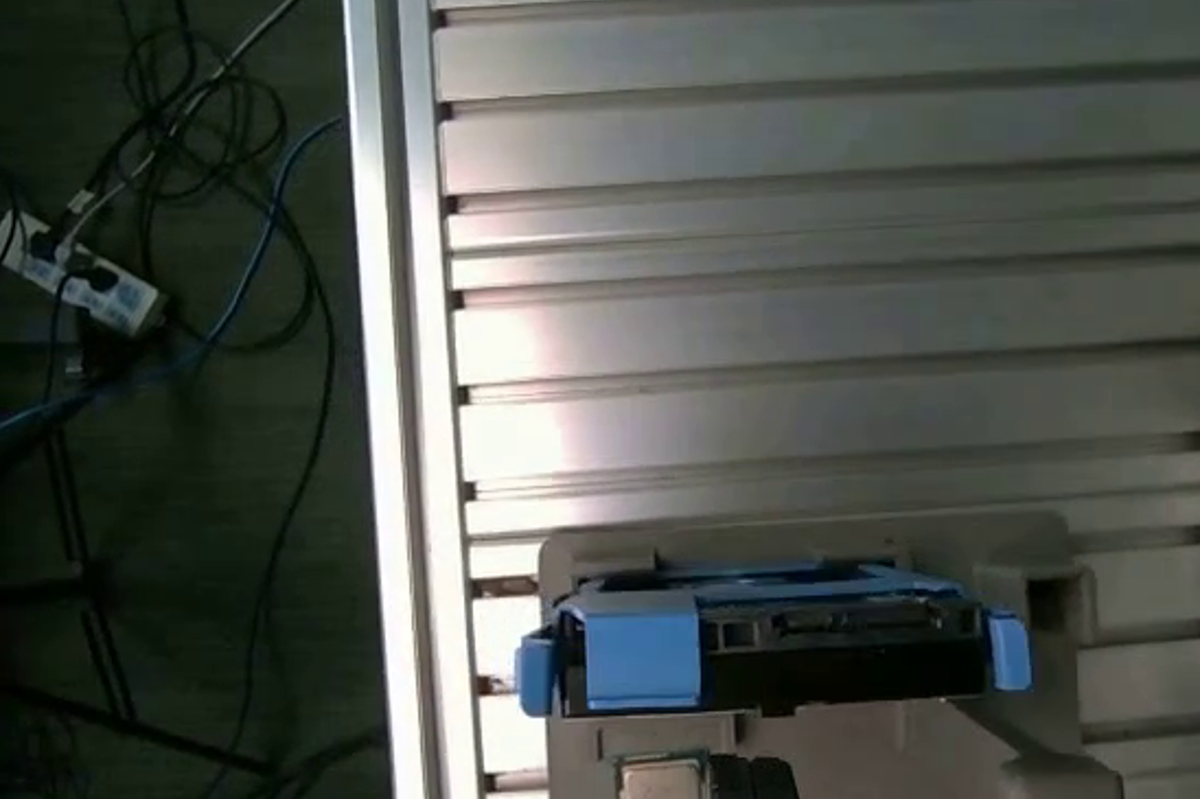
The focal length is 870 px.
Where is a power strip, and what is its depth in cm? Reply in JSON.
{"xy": [119, 300], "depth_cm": 114.2}
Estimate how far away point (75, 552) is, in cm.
114.0
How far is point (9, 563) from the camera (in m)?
1.134
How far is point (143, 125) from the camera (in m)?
1.166
